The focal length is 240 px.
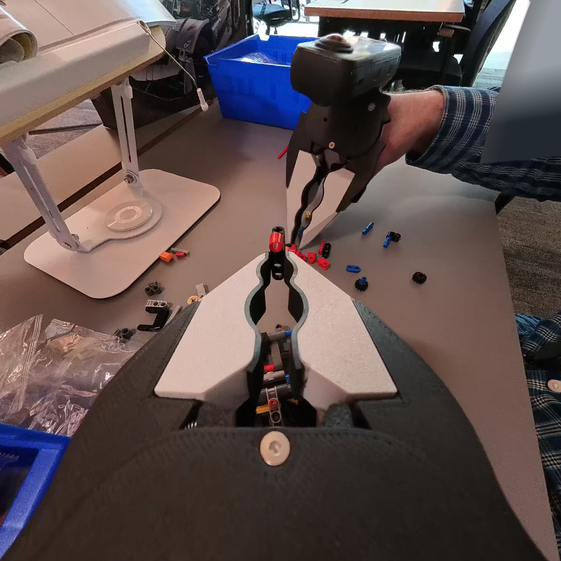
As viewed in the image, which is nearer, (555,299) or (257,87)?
(257,87)

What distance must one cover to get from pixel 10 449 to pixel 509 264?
67.57 inches

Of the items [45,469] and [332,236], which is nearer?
[45,469]

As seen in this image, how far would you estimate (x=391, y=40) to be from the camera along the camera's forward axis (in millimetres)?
1725

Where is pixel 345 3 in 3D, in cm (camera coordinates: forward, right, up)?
(128.7, 34.3, 146.3)

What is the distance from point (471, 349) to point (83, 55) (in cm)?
40.7

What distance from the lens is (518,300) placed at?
1.114 metres

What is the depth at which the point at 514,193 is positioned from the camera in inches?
12.50

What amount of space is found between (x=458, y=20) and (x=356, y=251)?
5.154 ft

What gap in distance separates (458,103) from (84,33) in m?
0.351

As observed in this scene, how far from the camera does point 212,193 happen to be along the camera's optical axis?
0.367 meters

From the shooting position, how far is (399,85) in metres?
1.651

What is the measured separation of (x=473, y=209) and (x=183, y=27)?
0.632 meters

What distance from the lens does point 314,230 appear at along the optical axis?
0.906 ft

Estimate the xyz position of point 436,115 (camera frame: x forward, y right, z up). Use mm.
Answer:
(255, 162, 171)

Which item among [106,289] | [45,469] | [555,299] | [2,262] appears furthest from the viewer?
[555,299]

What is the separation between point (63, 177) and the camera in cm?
40.6

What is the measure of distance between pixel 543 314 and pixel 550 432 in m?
1.262

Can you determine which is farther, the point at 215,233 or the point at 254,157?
the point at 254,157

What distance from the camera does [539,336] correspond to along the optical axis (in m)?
0.262

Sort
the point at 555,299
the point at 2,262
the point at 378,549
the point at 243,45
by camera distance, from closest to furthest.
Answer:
1. the point at 378,549
2. the point at 2,262
3. the point at 243,45
4. the point at 555,299

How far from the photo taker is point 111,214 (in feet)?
1.073

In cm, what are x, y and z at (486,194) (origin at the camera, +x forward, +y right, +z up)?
(35.9, 30.0, 12.6)
